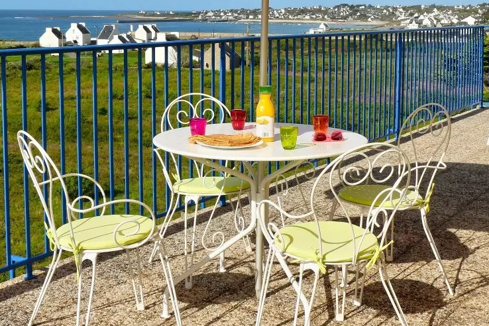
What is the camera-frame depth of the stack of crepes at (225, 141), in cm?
317.0
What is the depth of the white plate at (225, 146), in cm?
309.4
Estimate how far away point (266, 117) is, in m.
3.324
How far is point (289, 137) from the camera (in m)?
3.105
